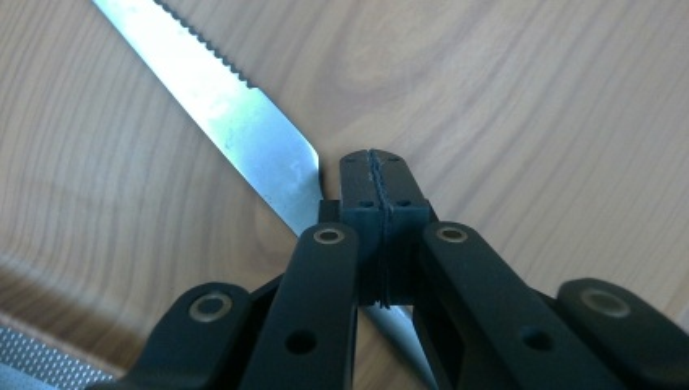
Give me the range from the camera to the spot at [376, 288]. approx. 8.2 centimetres
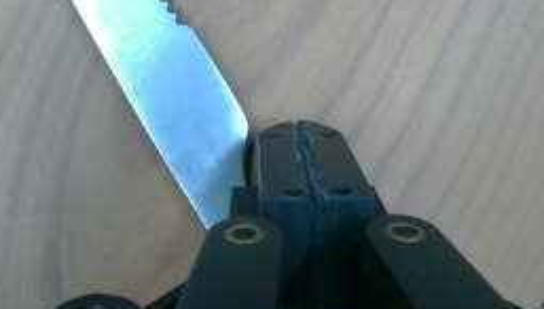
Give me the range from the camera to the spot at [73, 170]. approx. 10.7 centimetres
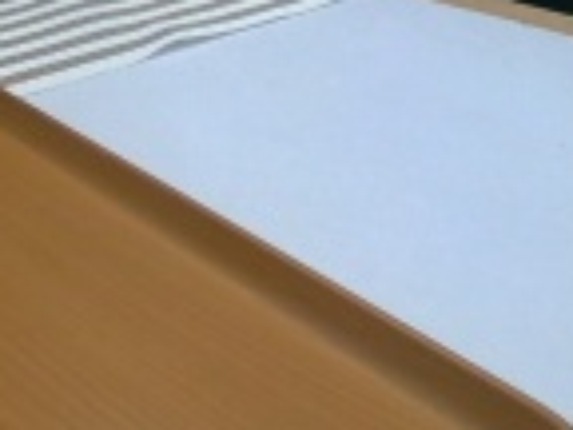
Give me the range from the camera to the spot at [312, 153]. approx. 34.8 centimetres
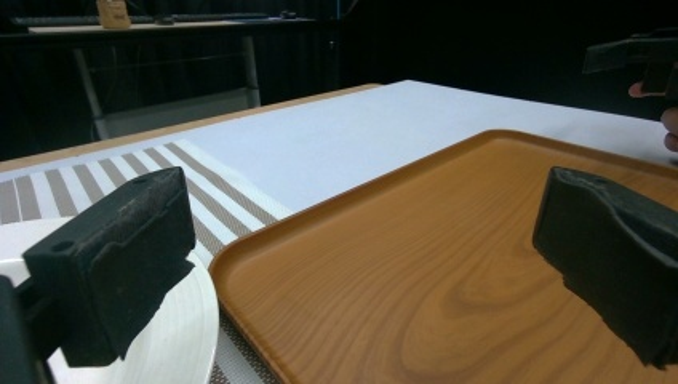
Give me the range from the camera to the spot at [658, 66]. approx. 33.0 centimetres
